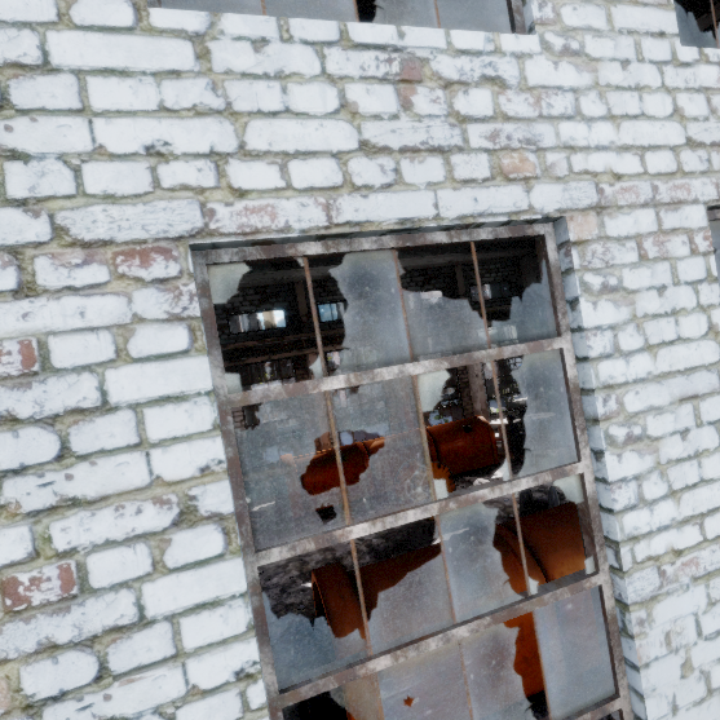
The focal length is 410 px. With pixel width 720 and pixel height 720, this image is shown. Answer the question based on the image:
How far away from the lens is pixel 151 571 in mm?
2427

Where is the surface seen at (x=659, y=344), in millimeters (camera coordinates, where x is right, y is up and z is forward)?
(2610, 133, 3610)

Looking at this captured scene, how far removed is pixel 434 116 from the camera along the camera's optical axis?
312 cm

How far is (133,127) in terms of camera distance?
2539 millimetres

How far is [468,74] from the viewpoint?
10.6 feet

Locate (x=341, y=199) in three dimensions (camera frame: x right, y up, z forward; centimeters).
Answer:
(-13, 111, 288)

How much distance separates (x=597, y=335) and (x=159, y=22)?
12.5ft

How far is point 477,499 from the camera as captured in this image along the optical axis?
321 centimetres

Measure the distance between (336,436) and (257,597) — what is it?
61.6 ft

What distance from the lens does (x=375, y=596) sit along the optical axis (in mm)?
6254

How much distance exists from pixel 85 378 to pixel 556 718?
4.42m

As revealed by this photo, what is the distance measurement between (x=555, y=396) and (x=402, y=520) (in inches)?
894

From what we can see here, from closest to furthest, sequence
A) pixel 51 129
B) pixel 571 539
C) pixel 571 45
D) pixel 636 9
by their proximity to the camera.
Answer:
pixel 51 129
pixel 571 45
pixel 636 9
pixel 571 539

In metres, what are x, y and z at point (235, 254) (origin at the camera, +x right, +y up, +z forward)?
(-0.84, 0.71, 2.81)

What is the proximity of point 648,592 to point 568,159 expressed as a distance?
3.66m

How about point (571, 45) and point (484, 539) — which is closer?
point (571, 45)

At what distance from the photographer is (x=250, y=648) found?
255 cm

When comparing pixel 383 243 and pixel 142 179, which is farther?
pixel 383 243

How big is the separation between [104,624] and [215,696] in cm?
80

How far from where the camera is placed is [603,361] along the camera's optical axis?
3.43 m

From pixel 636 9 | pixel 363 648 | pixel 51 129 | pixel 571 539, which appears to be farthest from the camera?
pixel 571 539

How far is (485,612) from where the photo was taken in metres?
3.23
